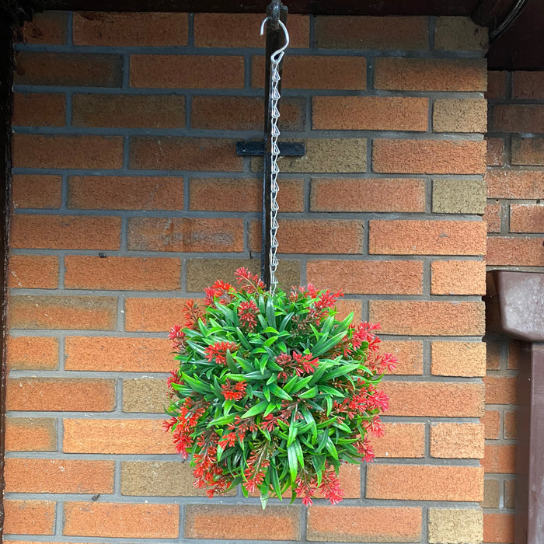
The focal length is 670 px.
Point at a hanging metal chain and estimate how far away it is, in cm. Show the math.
Pixel: (274, 150)
Edges: (272, 292), (279, 22)
Span in the image = sqrt((279 - 272)**2 + (292 - 22)**2) = 270 px
Actual span ~ 42.6 cm
Distance = focal length * actual span / span in the image = 670 * 42.6 / 270 = 105.7 cm
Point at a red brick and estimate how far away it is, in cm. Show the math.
Pixel: (120, 521)
Edges: (64, 517), (178, 522)
Span in the image = sqrt((178 - 64)**2 + (522 - 517)**2) = 114 px
Actual span ~ 22.7 cm
Distance = focal length * actual span / span in the image = 670 * 22.7 / 114 = 133.4 cm
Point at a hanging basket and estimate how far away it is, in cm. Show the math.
Pixel: (274, 389)
Edges: (190, 303), (342, 494)
Span in the image = sqrt((342 - 190)**2 + (494 - 303)**2) = 244 px
Actual span ~ 37.0 cm
Distance = focal length * actual span / span in the image = 670 * 37.0 / 244 = 101.6 cm
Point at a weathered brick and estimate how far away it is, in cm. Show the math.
Pixel: (427, 237)
Edges: (370, 237), (485, 238)
Span in the image = sqrt((485 - 370)**2 + (238 - 237)**2) = 115 px
Actual span ~ 23.0 cm
Distance = focal length * actual span / span in the image = 670 * 23.0 / 115 = 134.0 cm
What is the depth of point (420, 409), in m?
1.34
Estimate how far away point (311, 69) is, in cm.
134.4
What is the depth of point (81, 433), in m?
1.35
